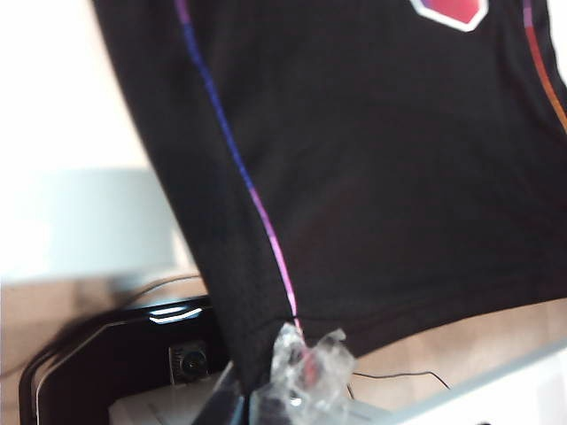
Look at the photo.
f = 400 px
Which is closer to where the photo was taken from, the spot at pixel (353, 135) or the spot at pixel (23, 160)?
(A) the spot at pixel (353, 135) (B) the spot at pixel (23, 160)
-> B
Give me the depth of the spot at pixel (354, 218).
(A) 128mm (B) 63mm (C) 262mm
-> C
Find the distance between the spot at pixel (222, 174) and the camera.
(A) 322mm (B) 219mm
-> B
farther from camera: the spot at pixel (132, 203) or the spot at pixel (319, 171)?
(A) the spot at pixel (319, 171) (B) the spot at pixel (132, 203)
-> A
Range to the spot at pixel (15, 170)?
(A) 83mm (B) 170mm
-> B
